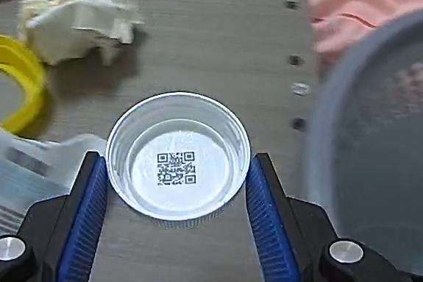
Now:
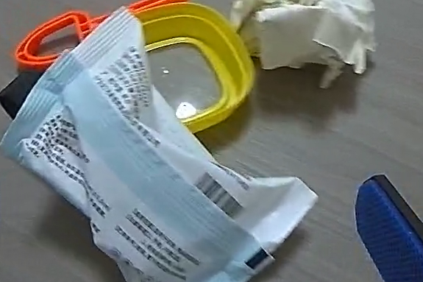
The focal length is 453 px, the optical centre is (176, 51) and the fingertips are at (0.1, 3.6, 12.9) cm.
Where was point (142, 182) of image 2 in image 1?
out of view
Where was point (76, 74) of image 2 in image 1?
out of view
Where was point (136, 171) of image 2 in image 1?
out of view
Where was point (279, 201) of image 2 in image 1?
[78, 155]
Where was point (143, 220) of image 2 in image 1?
out of view
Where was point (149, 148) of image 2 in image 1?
out of view
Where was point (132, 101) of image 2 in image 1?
out of view
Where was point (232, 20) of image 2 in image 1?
[19, 39]
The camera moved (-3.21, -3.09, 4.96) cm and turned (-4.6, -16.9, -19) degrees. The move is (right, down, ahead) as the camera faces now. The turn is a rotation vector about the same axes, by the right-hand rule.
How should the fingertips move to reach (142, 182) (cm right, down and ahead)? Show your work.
Same point in image 1: out of view, so can't triangulate
Depth by eye ~ 14.2 cm
Right of the camera = (x - centre x) * depth / focal length = (142 - 176) * 14.2 / 453 = -1.1 cm
Down from the camera = (y - centre y) * depth / focal length = (182 - 51) * 14.2 / 453 = 4.1 cm
Offset = (right, down, depth) - fingertips = (-1.1, 4.1, 14.2) - (0.1, 3.6, 12.9) = (-1.2, 0.5, 1.3) cm
If I closed now, would that point be between the fingertips? maybe
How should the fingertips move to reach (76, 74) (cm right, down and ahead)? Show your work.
Same point in image 1: out of view, so can't triangulate
Depth by eye ~ 16.4 cm
Right of the camera = (x - centre x) * depth / focal length = (76 - 176) * 16.4 / 453 = -3.6 cm
Down from the camera = (y - centre y) * depth / focal length = (74 - 51) * 16.4 / 453 = 0.8 cm
Offset = (right, down, depth) - fingertips = (-3.6, 0.8, 16.4) - (0.1, 3.6, 12.9) = (-3.7, -2.8, 3.5) cm
If I closed now, would that point be between the fingertips? no
